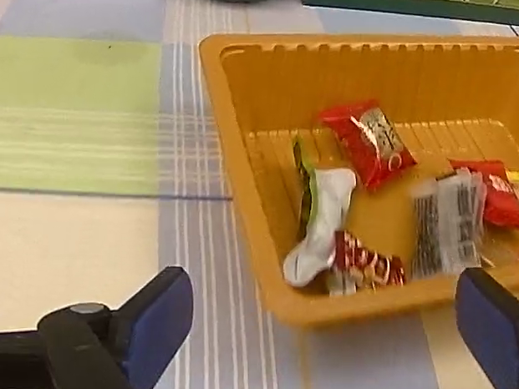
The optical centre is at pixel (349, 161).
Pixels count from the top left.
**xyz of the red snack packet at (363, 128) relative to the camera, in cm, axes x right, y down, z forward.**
(2.4, 0.0, 40.4)

